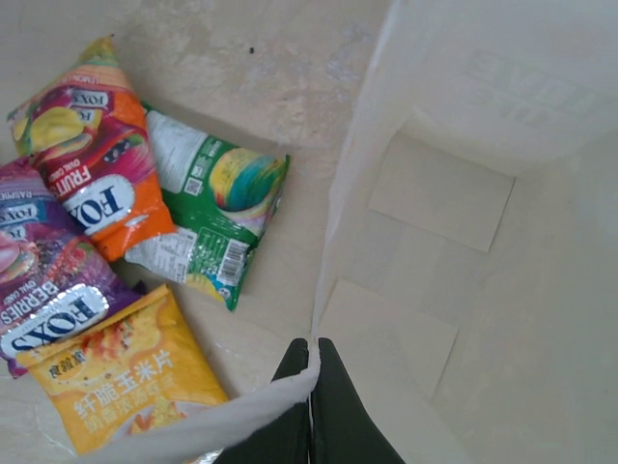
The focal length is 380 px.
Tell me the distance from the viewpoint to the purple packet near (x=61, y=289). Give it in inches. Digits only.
11.7
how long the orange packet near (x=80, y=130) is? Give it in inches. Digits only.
5.8
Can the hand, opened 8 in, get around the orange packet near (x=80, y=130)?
Yep
